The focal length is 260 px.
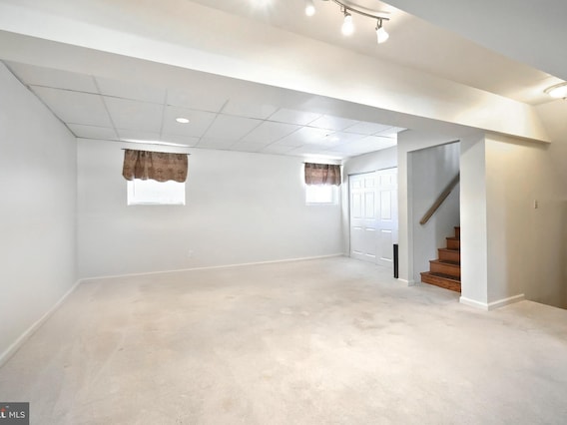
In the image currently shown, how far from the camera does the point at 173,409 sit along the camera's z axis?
60.7 inches

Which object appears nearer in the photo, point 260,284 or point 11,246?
point 11,246

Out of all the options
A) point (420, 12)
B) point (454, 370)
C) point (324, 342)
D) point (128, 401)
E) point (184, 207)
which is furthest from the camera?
point (184, 207)

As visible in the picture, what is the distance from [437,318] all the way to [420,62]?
2.52 meters

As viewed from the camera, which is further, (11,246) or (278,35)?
(11,246)

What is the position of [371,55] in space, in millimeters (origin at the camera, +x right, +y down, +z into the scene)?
(718, -1280, 2156)

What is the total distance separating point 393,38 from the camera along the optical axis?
6.35ft

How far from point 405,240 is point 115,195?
4.92 m

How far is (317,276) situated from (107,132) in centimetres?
412

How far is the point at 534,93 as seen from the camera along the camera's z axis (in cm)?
287

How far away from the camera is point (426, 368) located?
194 cm

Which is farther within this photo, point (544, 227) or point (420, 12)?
point (544, 227)

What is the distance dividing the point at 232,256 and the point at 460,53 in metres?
4.67

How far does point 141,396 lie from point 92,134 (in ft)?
13.3

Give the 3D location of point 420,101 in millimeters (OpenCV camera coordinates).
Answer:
(1239, -1006, 2401)

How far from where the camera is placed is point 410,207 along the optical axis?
13.4 feet

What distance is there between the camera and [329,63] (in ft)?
6.56

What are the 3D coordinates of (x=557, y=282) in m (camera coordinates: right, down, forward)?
(3.72, 0.96, 3.64)

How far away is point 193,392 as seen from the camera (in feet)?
5.54

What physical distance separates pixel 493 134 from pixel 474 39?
2099mm

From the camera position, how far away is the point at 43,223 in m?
2.83

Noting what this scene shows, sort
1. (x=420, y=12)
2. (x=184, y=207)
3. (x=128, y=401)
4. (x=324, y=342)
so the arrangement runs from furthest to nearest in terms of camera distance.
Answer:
(x=184, y=207), (x=324, y=342), (x=128, y=401), (x=420, y=12)

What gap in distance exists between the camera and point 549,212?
353 cm
